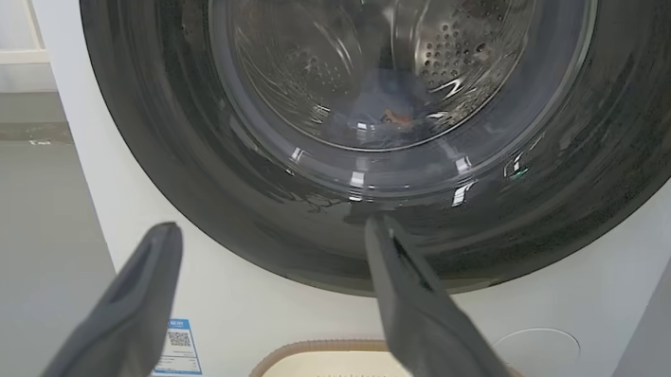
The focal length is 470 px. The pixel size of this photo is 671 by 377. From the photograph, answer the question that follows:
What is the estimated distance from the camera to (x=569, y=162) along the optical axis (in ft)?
1.237

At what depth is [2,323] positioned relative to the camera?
0.673 meters

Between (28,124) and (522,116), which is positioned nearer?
(522,116)

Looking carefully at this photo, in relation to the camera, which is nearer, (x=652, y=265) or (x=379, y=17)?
(x=379, y=17)

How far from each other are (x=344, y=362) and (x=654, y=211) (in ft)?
1.074

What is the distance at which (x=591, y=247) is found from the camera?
1.518 ft

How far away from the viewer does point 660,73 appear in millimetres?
330

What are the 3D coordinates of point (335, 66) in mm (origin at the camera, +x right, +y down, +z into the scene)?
(-1, -105, 394)

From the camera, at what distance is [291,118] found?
1.363 ft

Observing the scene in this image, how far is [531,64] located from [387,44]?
0.115 m

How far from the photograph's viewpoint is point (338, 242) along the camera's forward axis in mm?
421

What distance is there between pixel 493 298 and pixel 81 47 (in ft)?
1.502

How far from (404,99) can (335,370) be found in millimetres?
299

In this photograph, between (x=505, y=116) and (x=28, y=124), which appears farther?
(x=28, y=124)

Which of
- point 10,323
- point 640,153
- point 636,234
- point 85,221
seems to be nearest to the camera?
point 640,153

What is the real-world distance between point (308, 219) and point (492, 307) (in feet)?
0.752

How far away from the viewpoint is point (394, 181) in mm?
432

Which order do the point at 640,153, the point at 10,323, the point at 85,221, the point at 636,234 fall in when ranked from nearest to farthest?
the point at 640,153, the point at 636,234, the point at 10,323, the point at 85,221

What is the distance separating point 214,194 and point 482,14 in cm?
26.7

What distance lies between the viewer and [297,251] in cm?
42.6

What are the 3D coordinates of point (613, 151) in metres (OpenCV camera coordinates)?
(0.207, -0.029, 0.364)

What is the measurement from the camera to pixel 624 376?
0.623 m

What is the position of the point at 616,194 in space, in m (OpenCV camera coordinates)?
(0.216, 0.004, 0.379)
